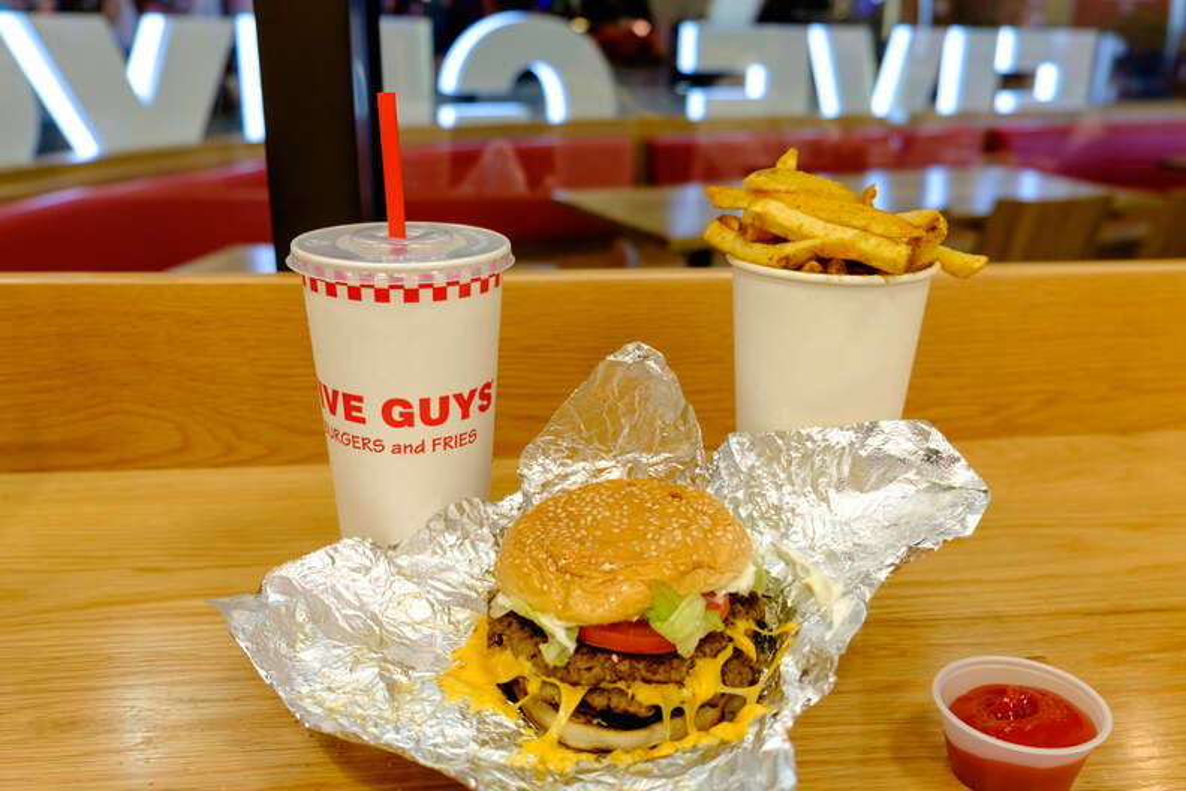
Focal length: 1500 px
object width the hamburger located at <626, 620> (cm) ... 12.3
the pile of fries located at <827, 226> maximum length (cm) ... 12.4
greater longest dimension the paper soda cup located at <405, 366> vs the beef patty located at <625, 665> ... paper soda cup
